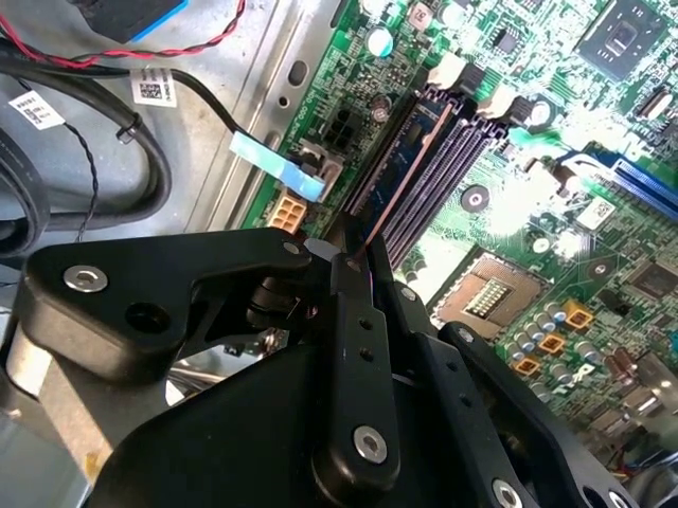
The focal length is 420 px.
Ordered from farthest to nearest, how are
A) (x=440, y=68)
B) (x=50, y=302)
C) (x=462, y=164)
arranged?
(x=462, y=164)
(x=440, y=68)
(x=50, y=302)

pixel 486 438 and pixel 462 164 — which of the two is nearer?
pixel 486 438

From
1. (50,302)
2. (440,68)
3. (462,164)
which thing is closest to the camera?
(50,302)

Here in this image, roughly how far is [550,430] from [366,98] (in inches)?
4.66

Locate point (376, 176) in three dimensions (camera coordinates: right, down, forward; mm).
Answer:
(15, -30, 161)

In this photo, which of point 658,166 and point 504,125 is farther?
point 658,166

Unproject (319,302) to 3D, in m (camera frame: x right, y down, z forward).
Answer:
(-0.005, 0.013, 0.107)

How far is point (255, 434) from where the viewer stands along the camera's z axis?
0.064m

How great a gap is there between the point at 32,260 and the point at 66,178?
134 millimetres

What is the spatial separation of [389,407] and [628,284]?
0.609 ft

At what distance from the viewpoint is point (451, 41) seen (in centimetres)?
14.3

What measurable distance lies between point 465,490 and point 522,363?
17.3 cm

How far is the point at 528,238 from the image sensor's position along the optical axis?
186 mm

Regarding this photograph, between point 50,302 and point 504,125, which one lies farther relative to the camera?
point 504,125

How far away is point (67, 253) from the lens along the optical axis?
0.072 metres

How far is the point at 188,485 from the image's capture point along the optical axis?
0.052 m

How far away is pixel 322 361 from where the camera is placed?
0.083m

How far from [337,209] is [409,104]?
0.050 metres

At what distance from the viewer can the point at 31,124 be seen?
16.4 centimetres

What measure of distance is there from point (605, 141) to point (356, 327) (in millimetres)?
139

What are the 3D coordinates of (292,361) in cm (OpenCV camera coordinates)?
(-0.9, 2.1, 8.2)

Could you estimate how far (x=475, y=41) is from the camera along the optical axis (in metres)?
0.143

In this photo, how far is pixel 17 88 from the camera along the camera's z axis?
15.2cm
